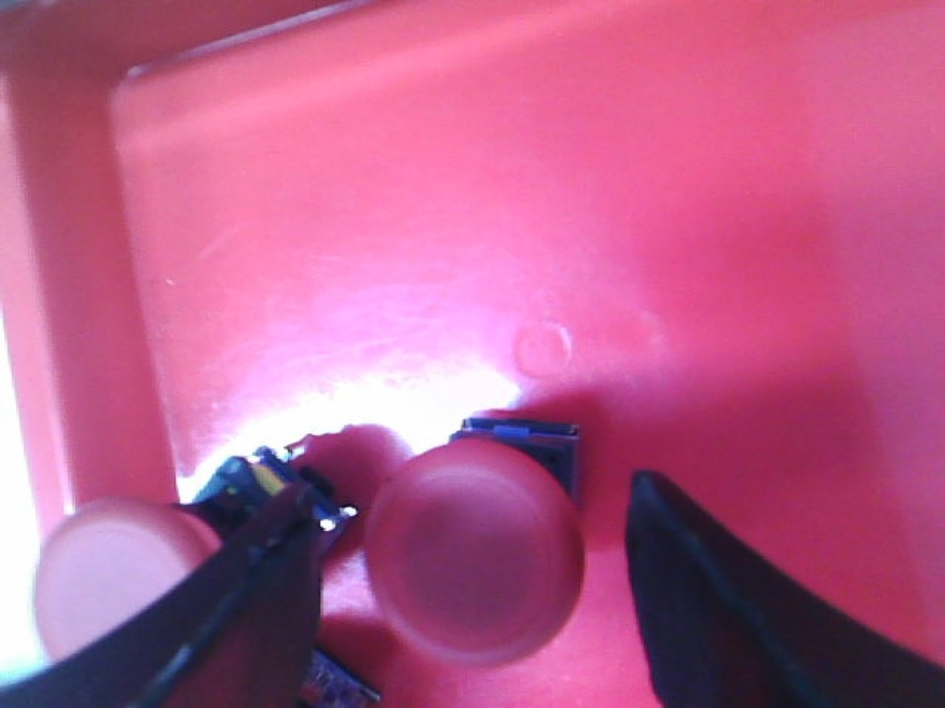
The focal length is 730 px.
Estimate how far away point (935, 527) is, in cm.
17.9
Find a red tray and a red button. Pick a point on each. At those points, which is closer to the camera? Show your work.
Red tray: at (443, 220), depth ≈ 20.3 cm
Red button: at (476, 549), depth ≈ 12.1 cm
Comparison: 12.1 < 20.3
Closer to the camera: red button
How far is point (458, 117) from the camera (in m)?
0.203
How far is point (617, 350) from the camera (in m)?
0.193
